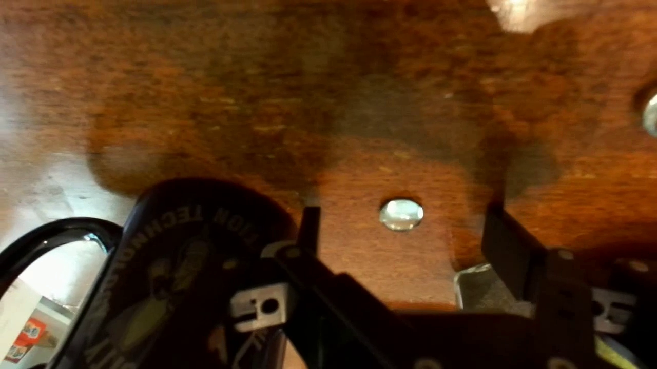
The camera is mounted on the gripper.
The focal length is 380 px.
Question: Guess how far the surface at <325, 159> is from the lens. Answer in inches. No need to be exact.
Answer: Looks like 6 in.

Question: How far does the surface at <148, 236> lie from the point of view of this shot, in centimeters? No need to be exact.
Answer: Roughly 14 cm.

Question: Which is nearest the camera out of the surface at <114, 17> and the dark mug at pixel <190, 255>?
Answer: Pretty sure it's the surface at <114, 17>.

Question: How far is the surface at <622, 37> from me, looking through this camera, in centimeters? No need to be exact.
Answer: It's about 10 cm away.

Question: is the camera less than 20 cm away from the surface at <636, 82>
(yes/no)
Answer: Yes.

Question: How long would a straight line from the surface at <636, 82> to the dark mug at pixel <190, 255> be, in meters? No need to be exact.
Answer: 0.15 m

